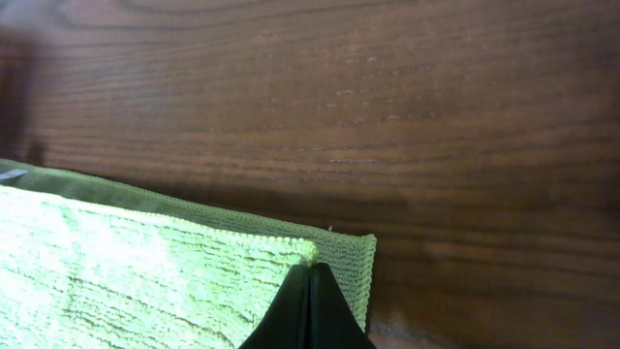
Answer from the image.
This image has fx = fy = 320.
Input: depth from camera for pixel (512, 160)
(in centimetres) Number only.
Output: 11.5
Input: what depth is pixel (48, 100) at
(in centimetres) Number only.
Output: 24.0
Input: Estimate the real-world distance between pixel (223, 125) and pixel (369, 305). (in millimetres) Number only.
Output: 114
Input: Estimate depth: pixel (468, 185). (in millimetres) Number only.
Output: 118
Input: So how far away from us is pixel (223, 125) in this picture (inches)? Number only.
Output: 6.7
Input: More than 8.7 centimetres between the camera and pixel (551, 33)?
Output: yes
